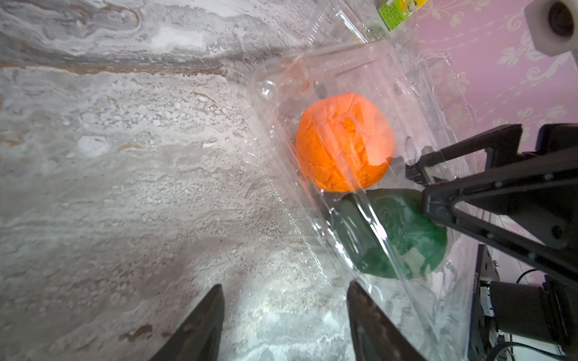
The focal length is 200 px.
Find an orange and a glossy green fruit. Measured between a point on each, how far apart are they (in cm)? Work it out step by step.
Orange: pixel (346, 138), depth ≈ 12.6 cm
Glossy green fruit: pixel (418, 238), depth ≈ 12.2 cm
Gap across the image ≈ 7.1 cm
Depth gap = 12.6 − 12.2 = 0.4 cm
Straight-line distance = √(gap across the image² + depth gap²) = √(7.1² + 0.4²) = 7.1 cm
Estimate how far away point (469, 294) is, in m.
0.30
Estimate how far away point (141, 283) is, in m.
0.09
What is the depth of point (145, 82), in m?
0.11
